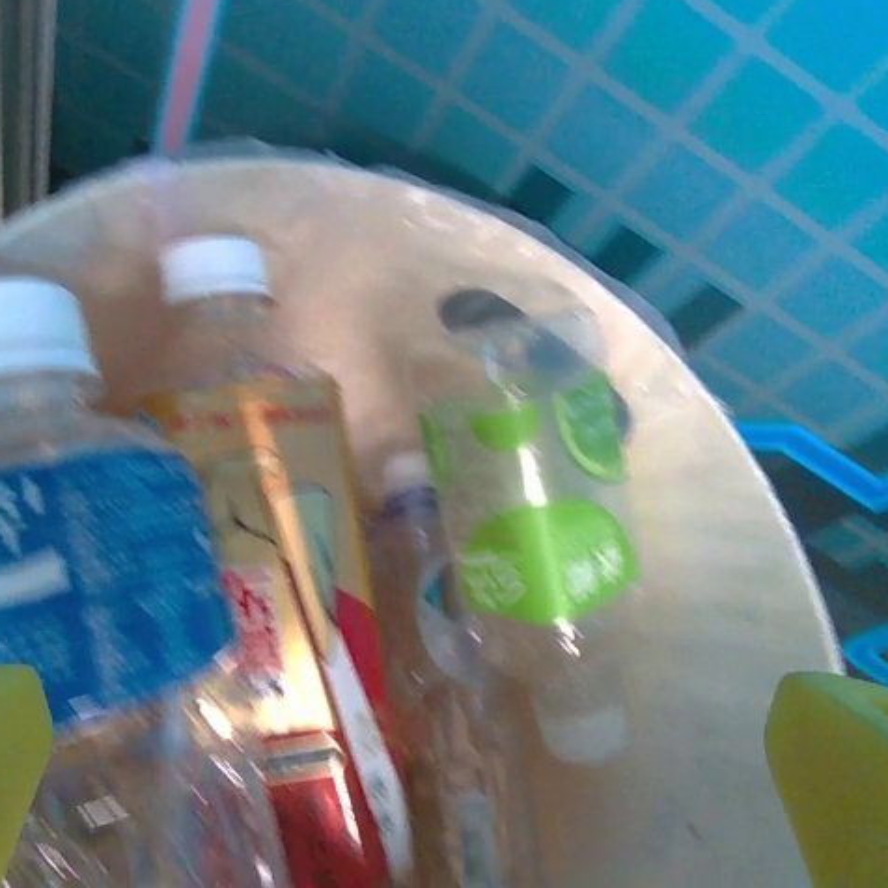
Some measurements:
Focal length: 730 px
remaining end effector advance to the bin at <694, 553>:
0.140 metres.
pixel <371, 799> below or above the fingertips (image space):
Below.
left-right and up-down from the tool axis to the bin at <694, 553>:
0.100 metres right and 0.077 metres down.
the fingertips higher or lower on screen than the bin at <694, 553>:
Lower.
